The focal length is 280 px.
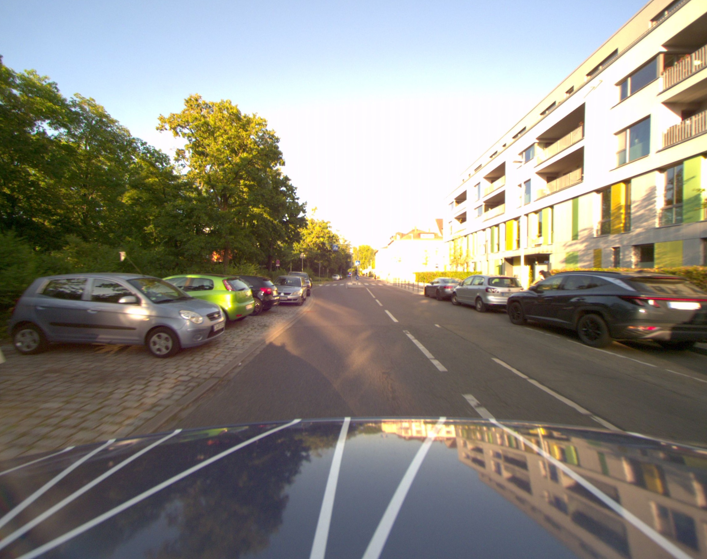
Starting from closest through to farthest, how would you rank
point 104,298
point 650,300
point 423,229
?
point 650,300 < point 104,298 < point 423,229

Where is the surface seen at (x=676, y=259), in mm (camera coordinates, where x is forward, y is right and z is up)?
(13700, 15322, 967)

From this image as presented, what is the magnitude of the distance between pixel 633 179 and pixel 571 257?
599cm

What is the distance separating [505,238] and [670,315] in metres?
26.1

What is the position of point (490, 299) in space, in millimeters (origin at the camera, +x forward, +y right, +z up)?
(11089, 5312, -778)

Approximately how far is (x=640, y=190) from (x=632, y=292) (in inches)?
586

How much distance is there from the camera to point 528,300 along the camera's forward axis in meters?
8.12

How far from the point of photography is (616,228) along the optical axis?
16.7 meters

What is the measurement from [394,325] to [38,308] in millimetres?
7675

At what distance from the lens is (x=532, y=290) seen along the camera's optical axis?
807 centimetres

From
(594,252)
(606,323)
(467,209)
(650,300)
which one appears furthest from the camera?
(467,209)

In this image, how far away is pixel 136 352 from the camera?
4.94 metres

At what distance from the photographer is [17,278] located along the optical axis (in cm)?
612

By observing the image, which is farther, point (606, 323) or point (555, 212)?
point (555, 212)

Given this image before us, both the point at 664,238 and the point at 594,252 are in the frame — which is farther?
the point at 594,252

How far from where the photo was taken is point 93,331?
485cm

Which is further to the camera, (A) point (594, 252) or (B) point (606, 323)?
(A) point (594, 252)

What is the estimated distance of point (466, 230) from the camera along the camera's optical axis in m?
38.2

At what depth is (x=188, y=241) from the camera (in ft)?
48.0

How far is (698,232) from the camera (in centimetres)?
1285

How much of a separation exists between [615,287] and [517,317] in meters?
3.23

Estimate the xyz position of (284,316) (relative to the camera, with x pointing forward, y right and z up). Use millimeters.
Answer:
(11267, -2808, -1459)

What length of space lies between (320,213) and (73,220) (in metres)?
36.9
